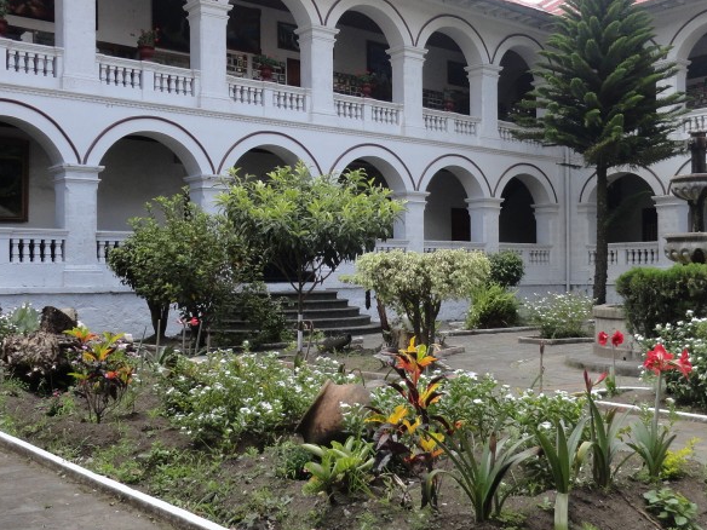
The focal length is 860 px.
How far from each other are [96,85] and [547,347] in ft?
31.2

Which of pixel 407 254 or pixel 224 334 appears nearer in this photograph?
pixel 407 254

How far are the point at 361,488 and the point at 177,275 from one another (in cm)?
715

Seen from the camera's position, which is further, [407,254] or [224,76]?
[224,76]

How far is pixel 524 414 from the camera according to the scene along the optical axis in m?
5.06

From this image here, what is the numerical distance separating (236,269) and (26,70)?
265 inches

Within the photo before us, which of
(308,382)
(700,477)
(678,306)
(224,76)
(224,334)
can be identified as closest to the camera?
(700,477)

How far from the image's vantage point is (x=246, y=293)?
1261 cm

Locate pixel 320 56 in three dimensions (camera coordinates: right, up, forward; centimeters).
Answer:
(-75, 468, 1936)

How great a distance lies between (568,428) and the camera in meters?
4.88

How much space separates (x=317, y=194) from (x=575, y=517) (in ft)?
28.0

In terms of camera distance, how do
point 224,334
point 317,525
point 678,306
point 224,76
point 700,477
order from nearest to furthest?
point 317,525 < point 700,477 < point 678,306 < point 224,334 < point 224,76

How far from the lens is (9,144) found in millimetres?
17230

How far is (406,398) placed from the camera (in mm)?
4687

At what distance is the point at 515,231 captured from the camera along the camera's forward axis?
27461 millimetres

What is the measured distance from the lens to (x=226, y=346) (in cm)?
1258

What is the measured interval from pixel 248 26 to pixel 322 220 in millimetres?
10631

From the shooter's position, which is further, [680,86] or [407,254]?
[680,86]

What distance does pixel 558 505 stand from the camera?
3934 millimetres

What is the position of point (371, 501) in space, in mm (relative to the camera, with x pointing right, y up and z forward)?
(88, -1184, 4303)

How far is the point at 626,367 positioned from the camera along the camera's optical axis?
1071 centimetres

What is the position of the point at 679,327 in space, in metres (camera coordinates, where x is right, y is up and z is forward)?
(3.33, -0.64, 8.74)

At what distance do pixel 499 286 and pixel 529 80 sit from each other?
1044 centimetres
